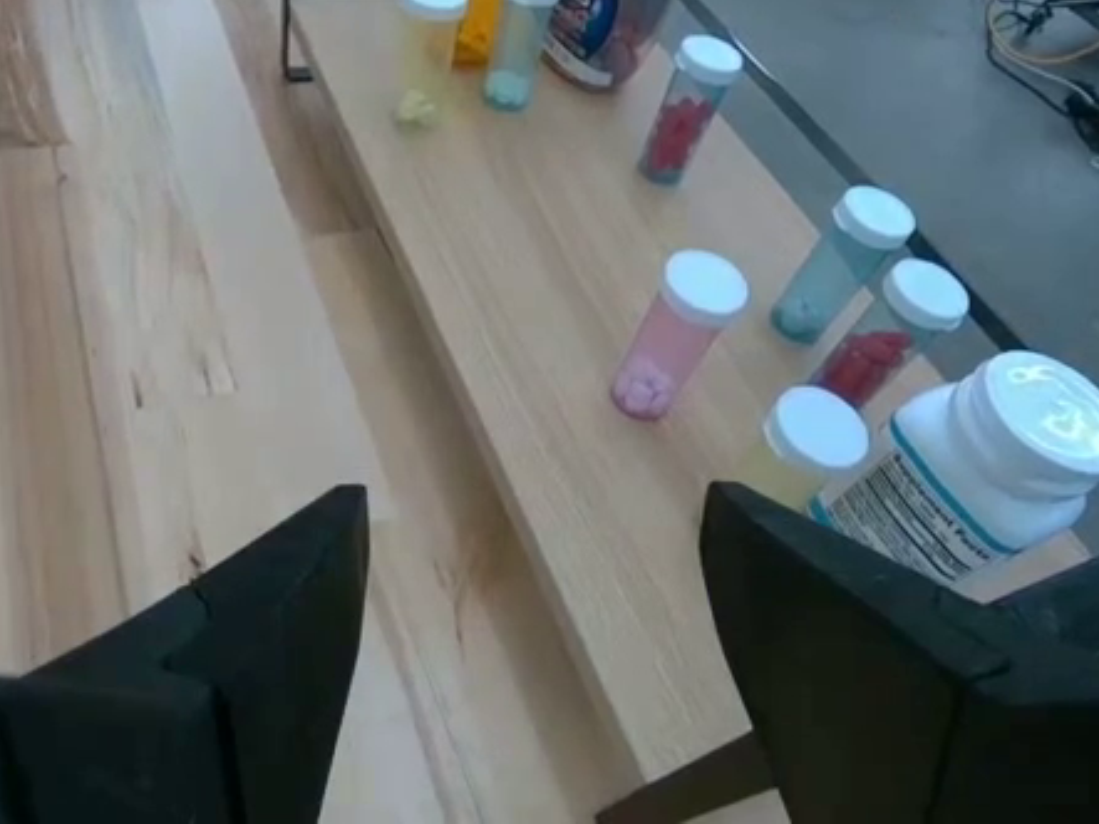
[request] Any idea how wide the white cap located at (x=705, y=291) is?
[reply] about 27 millimeters
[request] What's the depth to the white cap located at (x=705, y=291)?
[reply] about 245 millimeters
